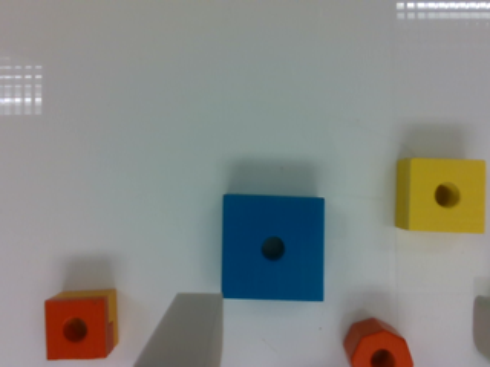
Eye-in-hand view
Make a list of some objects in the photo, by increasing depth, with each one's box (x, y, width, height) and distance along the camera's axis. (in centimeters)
orange hexagonal block: [345, 318, 68, 49]; 31.5 cm
yellow block: [395, 158, 90, 74]; 31.7 cm
orange cube block: [44, 289, 74, 70]; 33.1 cm
blue block: [222, 194, 103, 107]; 33.1 cm
yellow block: [54, 289, 64, 57]; 33.4 cm

